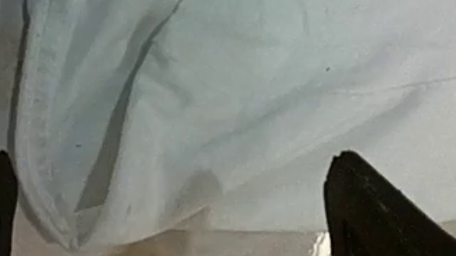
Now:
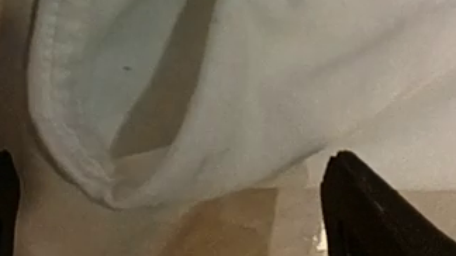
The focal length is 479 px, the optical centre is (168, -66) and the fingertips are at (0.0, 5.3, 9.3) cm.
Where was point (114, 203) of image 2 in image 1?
[77, 246]
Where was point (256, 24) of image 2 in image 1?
[158, 118]
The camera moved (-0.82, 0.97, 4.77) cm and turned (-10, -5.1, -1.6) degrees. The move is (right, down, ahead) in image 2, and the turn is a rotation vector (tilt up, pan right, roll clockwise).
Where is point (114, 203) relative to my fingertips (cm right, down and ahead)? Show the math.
In image 1: (77, 246)
Lens distortion: too large to triangulate
Depth by eye ≈ 10.3 cm
Right of the camera ≈ -1.3 cm
Down from the camera ≈ 6.5 cm
Offset = (right, down, depth) - fingertips = (-1.3, 6.5, 10.3) - (0.0, 5.3, 9.3) = (-1.3, 1.2, 1.0) cm
Would the fingertips close on that exact spot? maybe
